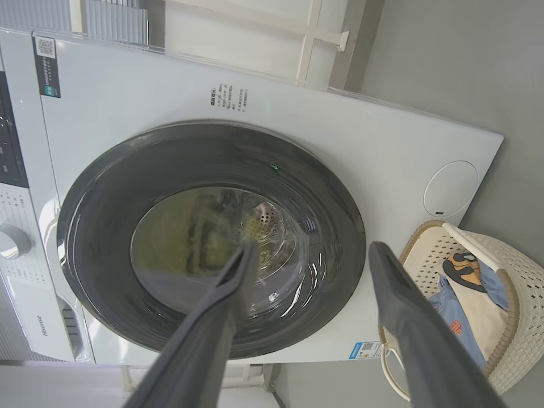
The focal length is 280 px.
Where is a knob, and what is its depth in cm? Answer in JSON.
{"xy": [9, 241], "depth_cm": 40.6}
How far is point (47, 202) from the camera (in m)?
0.40
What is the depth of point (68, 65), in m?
0.32
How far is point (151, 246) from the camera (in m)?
0.46
